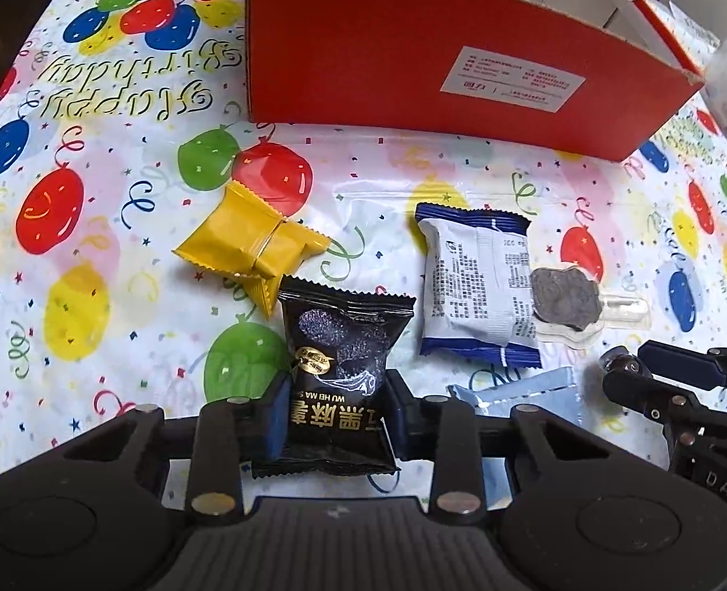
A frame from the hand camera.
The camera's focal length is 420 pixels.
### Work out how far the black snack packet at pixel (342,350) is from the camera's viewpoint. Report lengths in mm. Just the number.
147

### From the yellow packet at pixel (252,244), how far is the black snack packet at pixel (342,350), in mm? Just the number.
62

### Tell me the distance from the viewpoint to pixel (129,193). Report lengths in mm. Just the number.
189

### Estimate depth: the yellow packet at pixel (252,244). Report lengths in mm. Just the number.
172

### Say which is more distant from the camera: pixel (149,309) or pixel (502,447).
pixel (149,309)

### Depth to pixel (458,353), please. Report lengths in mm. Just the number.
189

